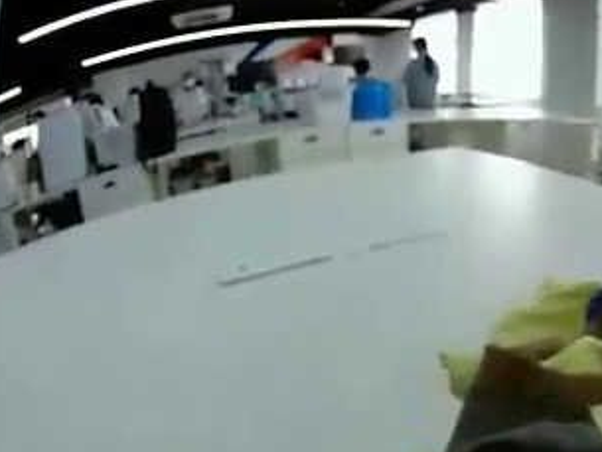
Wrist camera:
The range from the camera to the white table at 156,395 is 1.0 ft.
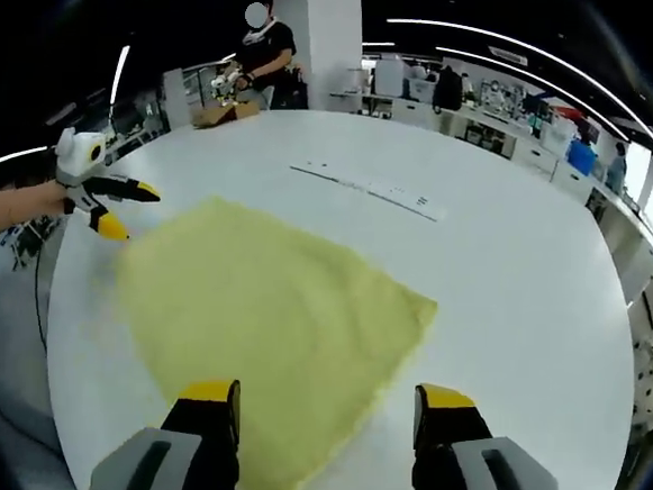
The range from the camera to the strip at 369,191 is 1.2 ft.
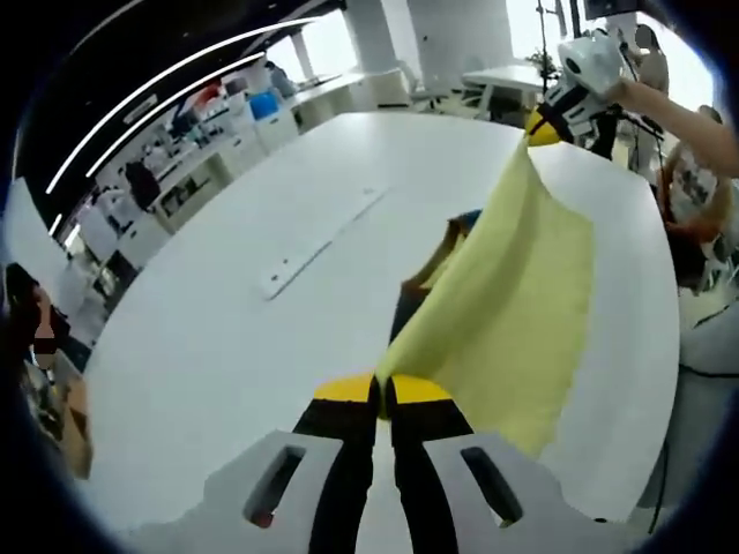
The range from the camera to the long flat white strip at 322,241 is 1.2 ft.
